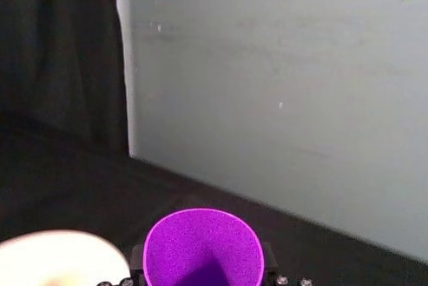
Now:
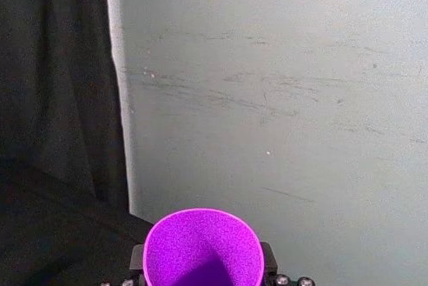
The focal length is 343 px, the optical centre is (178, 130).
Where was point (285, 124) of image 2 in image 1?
[300, 72]
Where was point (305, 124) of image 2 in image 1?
[322, 70]
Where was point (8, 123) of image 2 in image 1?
[5, 73]
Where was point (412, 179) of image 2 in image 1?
out of view
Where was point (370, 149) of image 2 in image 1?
[394, 93]
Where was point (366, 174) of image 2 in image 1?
[389, 121]
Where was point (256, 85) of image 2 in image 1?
[270, 30]
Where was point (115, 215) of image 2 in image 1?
[116, 157]
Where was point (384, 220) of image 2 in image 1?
[406, 172]
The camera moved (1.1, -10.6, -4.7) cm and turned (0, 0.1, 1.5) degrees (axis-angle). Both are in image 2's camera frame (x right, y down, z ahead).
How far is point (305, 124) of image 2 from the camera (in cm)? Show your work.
Same point in image 1: (322, 70)
Lens distortion: small
With the camera's turn undone = (322, 70) rotated by (0, -0.1, -1.5) degrees = (320, 66)
Parallax in y = 66 - 124 = -58 px
Pixels from centre = 66 - 130 = -64 px
Depth = (focal length · move down - pixels from centre · move ahead) / parallax = (343 · (-10.6) - (-64) · (-4.7)) / (-58) = (-3635.8 - 300.8) / (-58) = -3936.6 / (-58) = 67.9 cm
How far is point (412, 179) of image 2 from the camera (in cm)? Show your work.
Same point in image 1: out of view, so can't triangulate
Depth by eye ≈ 58.9 cm
